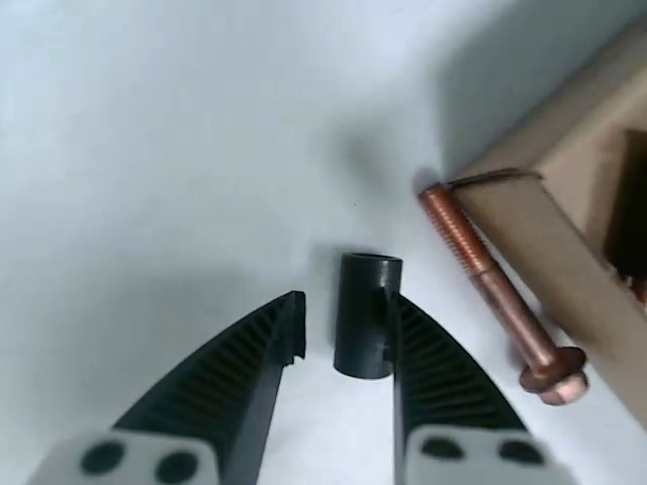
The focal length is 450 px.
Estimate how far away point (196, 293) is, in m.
0.137
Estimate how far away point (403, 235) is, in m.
0.140
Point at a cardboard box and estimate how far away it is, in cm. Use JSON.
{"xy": [566, 244], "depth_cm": 10.4}
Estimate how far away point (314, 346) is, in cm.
14.0
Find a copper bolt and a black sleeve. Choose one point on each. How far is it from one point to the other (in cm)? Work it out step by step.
Copper bolt: pixel (495, 288), depth: about 13.4 cm
Black sleeve: pixel (366, 314), depth: about 12.7 cm
Difference across the image: about 3.9 cm
Depth difference = 13.4 - 12.7 = 0.7 cm
Distance = sqrt(difference across the image^2 + depth difference^2) = sqrt(3.9^2 + 0.7^2) = 4.0 cm
